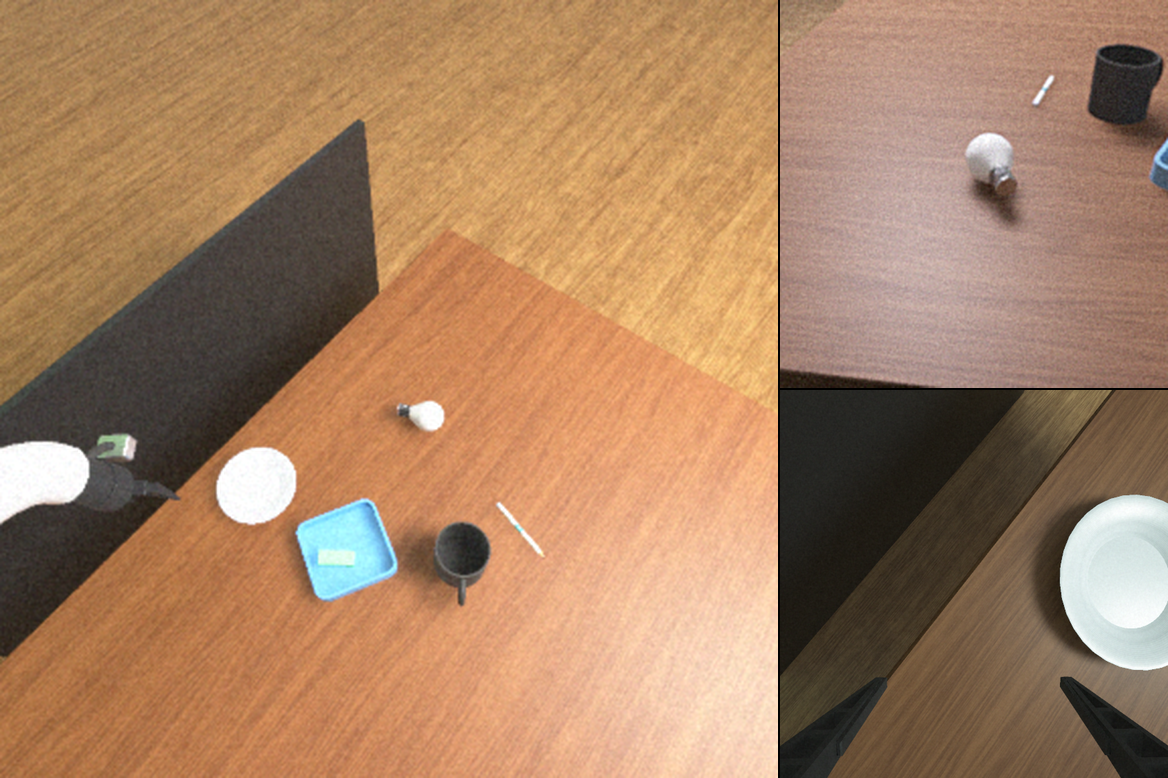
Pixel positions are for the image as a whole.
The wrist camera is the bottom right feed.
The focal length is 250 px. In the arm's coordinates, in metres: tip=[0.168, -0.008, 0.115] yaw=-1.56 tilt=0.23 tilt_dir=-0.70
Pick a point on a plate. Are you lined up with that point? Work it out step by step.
Plate: pixel (1120, 581)
Where the gripper would land: (958, 648)
Error right in the picture ~ 0.142 m
Error up in the picture ~ 0.052 m
Picture right, in the arm's axes = (cos(yaw), sin(yaw)) = (cos(-1.56), sin(-1.56)) = (0.011, -1.000)
Picture up, in the arm's axes = (-sin(yaw), cos(yaw)) = (1.000, 0.011)
Move = error right * picture right + error up * picture up = 0.142 * (0.011, -1.000) + 0.052 * (1.000, 0.011) = (0.054, -0.141) m
New position = tip + move = (0.168, -0.008) + (0.054, -0.141) = (0.222, -0.149) m
Length of the move = sqrt(0.054**2 + (-0.141)**2) = 0.151 m
Lined up (within 0.02 m)? 0.151 >= 0.02, so no
